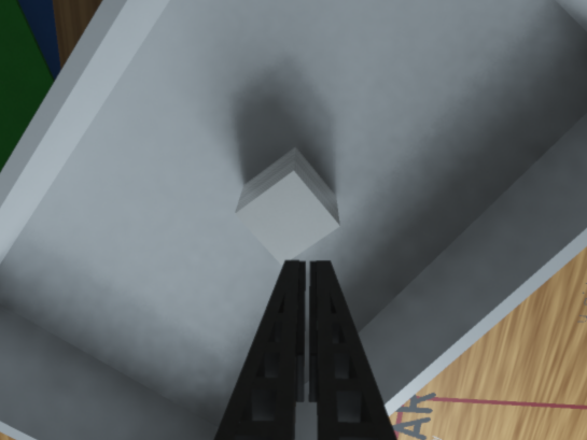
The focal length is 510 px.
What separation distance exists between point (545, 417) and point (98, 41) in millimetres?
283

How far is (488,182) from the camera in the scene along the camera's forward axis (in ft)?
0.703

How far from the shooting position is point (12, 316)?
0.248m

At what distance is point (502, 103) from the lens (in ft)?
0.654

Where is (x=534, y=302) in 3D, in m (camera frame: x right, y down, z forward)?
(0.117, 0.040, 0.246)

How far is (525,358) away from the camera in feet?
0.856

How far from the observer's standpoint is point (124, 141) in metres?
0.211

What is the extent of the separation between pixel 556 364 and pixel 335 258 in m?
0.132

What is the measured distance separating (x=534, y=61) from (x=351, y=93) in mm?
71

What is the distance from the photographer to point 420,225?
22.4 centimetres

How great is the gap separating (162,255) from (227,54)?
9.6 centimetres

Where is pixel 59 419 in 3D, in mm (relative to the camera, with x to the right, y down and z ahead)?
(-101, 86, 226)

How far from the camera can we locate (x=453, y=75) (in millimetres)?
195

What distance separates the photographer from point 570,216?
0.573ft
